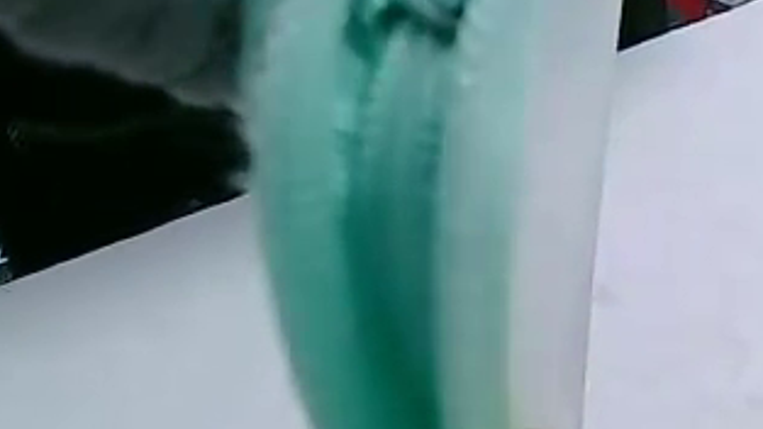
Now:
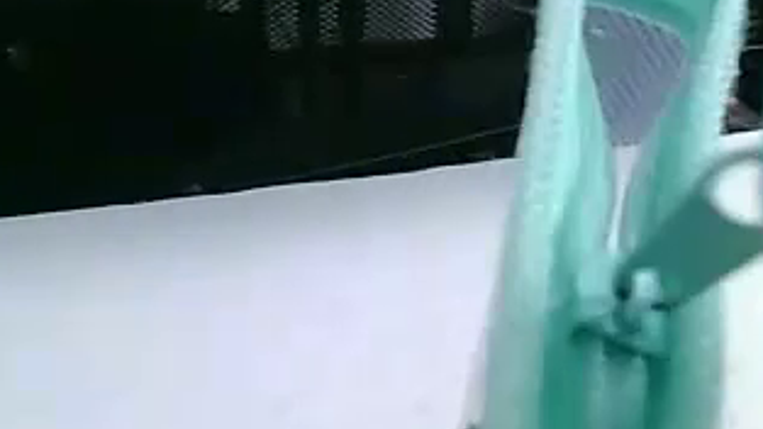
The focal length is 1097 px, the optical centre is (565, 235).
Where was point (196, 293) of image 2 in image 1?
[208, 307]
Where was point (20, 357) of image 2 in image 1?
[45, 413]
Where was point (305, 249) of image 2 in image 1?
hidden
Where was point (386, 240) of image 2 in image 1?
hidden
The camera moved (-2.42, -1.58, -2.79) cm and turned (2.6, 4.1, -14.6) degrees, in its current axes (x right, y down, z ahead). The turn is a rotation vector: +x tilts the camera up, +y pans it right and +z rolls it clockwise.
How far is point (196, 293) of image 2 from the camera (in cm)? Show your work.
In image 1: (208, 307)
Lens distortion: small
With the camera's turn undone = (208, 307) rotated by (-2.6, -4.1, 14.6) degrees = (106, 254)
Disparity in x = 106 - 196 = -90 px
Pixels from centre = 106 - 565 = -459 px
Depth = (focal length · move right - pixels from centre · move ahead) / disparity = (1097 · (-2.42) - (-459) · (-2.79)) / (-90) = (-2654.74 - 1280.61) / (-90) = -3935.35 / (-90) = 43.7 cm
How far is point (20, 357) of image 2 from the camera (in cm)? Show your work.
In image 1: (45, 413)
Lens distortion: small
With the camera's turn undone = (45, 413) rotated by (-2.6, -4.1, 14.6) degrees = (-94, 318)
Disparity in x = -94 - 20 = -114 px
Pixels from centre = -94 - 565 = -659 px
Depth = (focal length · move right - pixels from centre · move ahead) / disparity = (1097 · (-2.42) - (-659) · (-2.79)) / (-114) = (-2654.74 - 1838.61) / (-114) = -4493.35 / (-114) = 39.4 cm
